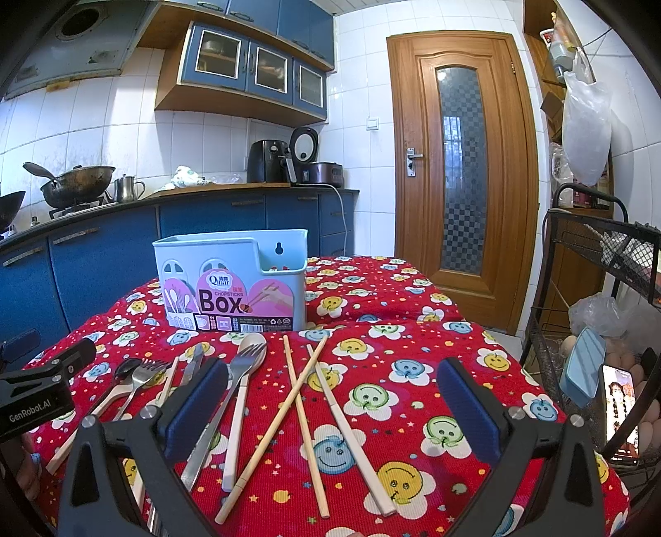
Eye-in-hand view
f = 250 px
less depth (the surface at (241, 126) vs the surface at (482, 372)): The surface at (482, 372)
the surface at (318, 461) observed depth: 5 inches
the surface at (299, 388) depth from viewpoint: 7 inches
